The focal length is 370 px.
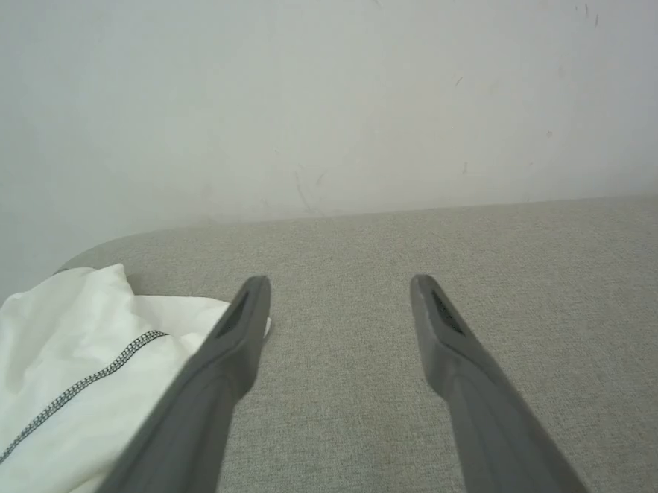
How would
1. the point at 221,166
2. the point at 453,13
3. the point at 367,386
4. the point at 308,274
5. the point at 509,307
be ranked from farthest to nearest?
1. the point at 221,166
2. the point at 453,13
3. the point at 308,274
4. the point at 509,307
5. the point at 367,386

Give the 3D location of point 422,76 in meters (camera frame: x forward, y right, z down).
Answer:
(0.484, 0.126, -0.231)

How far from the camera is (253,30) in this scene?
0.452m

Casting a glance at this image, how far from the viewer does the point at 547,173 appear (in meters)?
0.572

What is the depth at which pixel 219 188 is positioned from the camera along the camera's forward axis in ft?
1.922

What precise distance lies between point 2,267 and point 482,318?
0.802 meters

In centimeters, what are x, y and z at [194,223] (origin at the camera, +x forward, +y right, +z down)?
(62.3, -22.2, -3.8)

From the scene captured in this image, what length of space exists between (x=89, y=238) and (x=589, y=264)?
0.714 m

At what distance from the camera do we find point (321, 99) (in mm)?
504

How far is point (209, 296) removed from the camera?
338 mm

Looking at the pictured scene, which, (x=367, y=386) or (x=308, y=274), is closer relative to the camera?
(x=367, y=386)

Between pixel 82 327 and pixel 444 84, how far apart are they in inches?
19.32

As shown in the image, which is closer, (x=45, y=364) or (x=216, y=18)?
(x=45, y=364)

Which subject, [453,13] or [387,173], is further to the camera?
[387,173]

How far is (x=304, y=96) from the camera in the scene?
50.2 centimetres

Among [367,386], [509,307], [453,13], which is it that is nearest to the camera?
[367,386]

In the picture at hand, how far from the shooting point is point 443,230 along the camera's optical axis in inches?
15.50

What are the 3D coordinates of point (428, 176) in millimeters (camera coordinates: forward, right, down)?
(575, 158, -110)

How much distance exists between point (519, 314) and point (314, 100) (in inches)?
15.00

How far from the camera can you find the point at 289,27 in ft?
1.480

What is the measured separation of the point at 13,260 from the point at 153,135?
377 millimetres

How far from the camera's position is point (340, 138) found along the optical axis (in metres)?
0.538

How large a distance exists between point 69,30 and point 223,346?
1.817 ft
